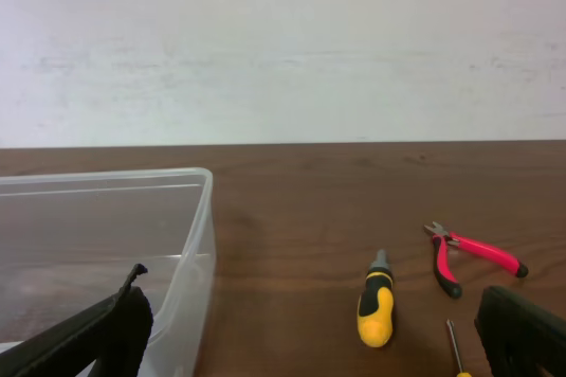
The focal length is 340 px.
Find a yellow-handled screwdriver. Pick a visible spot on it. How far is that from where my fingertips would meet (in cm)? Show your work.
Where the fingertips would meet: at (310, 315), depth ≈ 9.5 cm
Yellow-handled screwdriver: at (376, 300), depth ≈ 27.3 cm
Ahead = object depth − fingertip depth = 27.3 − 9.5 = 17.8 cm
Right of the fingertips ≈ 5.2 cm
Down from the fingertips ≈ 5.3 cm
Distance = √(ahead² + right² + down²) = √(17.8² + 5.2² + 5.3²) = 19.3 cm
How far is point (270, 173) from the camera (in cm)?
52.4
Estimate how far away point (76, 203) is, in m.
0.307
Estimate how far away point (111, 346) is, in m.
0.078
